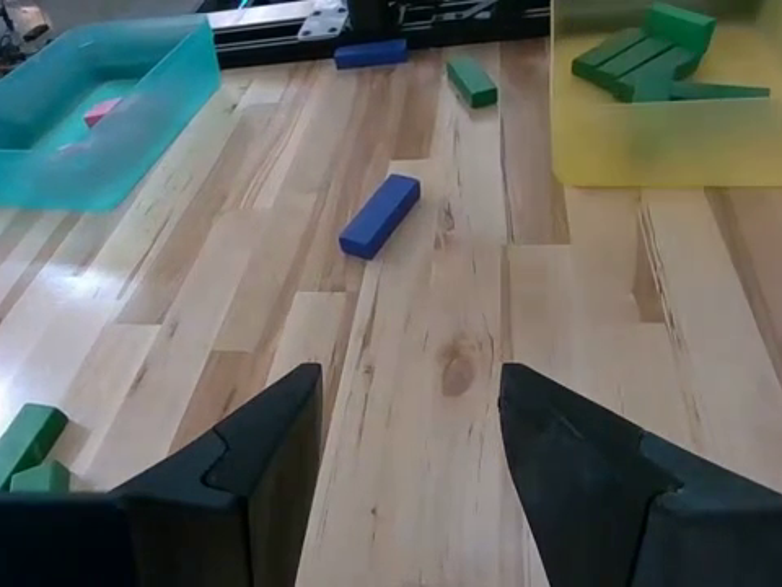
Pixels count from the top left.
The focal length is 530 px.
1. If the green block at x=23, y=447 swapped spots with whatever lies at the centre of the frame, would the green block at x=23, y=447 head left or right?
right
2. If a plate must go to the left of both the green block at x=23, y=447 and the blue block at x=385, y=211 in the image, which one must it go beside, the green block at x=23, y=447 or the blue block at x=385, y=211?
the green block
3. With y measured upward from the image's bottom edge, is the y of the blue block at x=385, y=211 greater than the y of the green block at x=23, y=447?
yes
